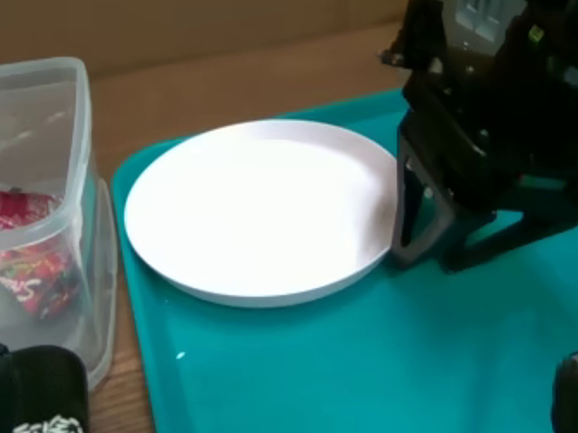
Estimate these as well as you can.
Does the plate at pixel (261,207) lie closer than 45 centimetres to the tips of the claw? Reply YES or NO.
=> YES
